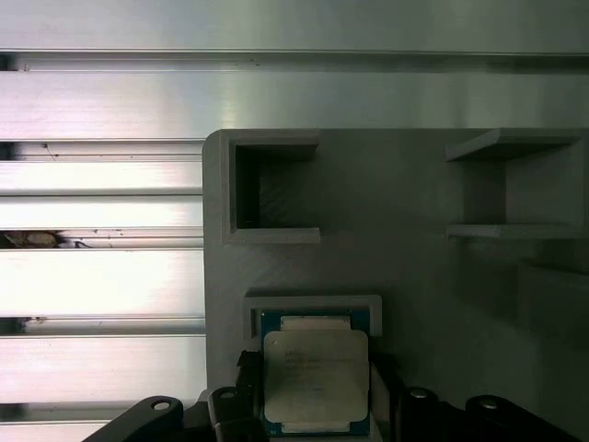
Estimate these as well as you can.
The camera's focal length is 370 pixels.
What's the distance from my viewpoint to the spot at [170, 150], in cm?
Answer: 16.4
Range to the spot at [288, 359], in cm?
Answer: 14.2
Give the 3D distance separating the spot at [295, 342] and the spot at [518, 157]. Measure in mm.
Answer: 119
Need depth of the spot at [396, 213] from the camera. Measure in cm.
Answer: 16.0
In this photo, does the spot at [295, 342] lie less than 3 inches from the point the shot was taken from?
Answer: No
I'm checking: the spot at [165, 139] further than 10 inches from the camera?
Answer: No
